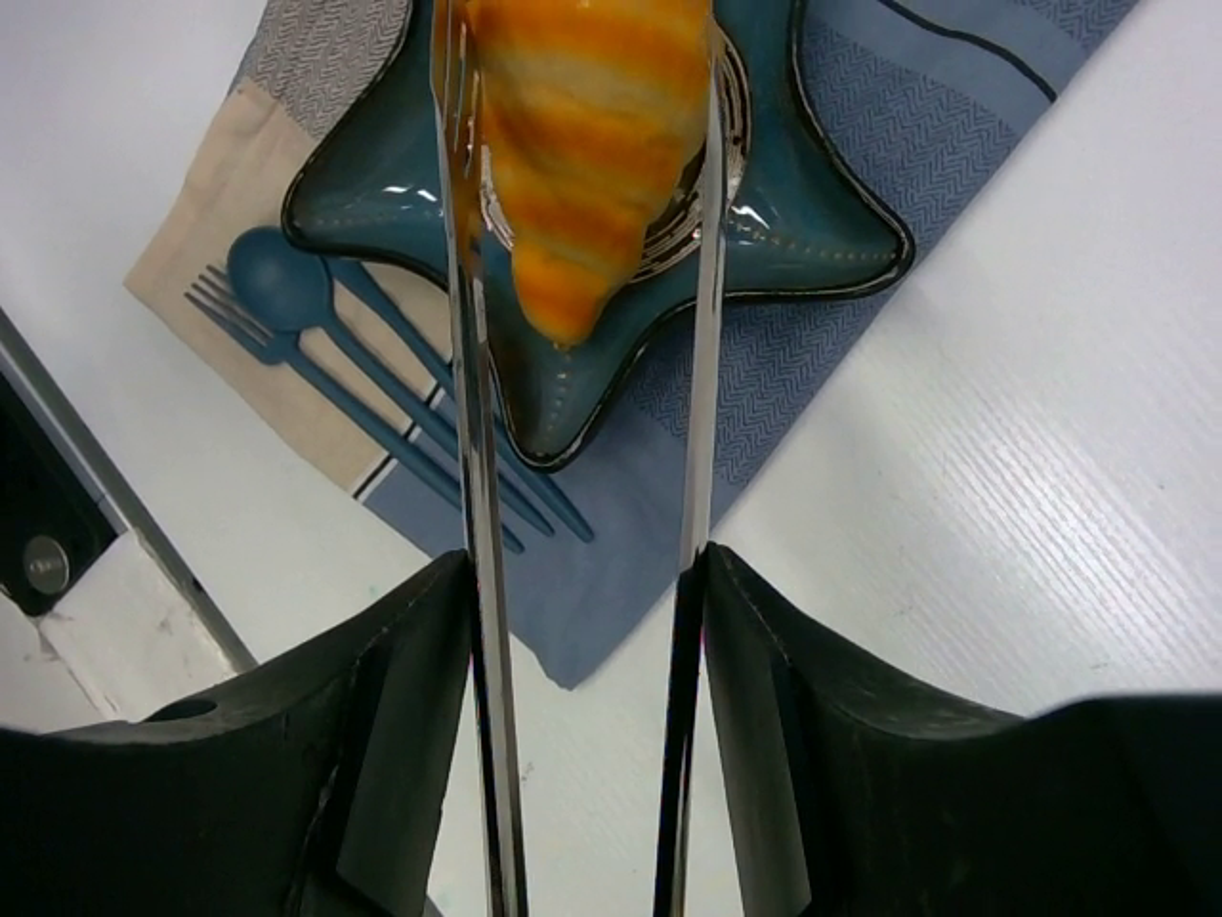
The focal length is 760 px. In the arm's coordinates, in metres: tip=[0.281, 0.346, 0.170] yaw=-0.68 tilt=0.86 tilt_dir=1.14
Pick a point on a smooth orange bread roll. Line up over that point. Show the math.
Smooth orange bread roll: pixel (596, 85)
Where the gripper would land: (701, 500)
Gap right in the image ≈ -0.016 m
Gap up in the image ≈ 0.120 m
Image right, in the arm's axes = (cos(yaw), sin(yaw)) = (cos(-0.68), sin(-0.68)) = (0.778, -0.629)
Image up, in the arm's axes = (-sin(yaw), cos(yaw)) = (0.629, 0.778)
Move = gap right × image right + gap up × image up = -0.016 × (0.778, -0.629) + 0.120 × (0.629, 0.778) = (0.063, 0.103) m
New position = tip + move = (0.281, 0.346) + (0.063, 0.103) = (0.344, 0.449) m
Distance to move = √(0.063² + 0.103²) = 0.121 m
Already lined up (within 0.02 m)? 0.121 ≥ 0.02, so no
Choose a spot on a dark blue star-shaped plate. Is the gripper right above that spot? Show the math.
Dark blue star-shaped plate: pixel (812, 234)
Where the gripper would land: (701, 500)
Gap right in the image ≈ 0.040 m
Gap up in the image ≈ 0.085 m
Image right, in the arm's axes = (cos(yaw), sin(yaw)) = (cos(-0.68), sin(-0.68)) = (0.778, -0.629)
Image up, in the arm's axes = (-sin(yaw), cos(yaw)) = (0.629, 0.778)
Move = gap right × image right + gap up × image up = 0.040 × (0.778, -0.629) + 0.085 × (0.629, 0.778) = (0.085, 0.041) m
New position = tip + move = (0.281, 0.346) + (0.085, 0.041) = (0.366, 0.387) m
Distance to move = √(0.085² + 0.041²) = 0.094 m
Lined up (within 0.02 m)? 0.094 ≥ 0.02, so no
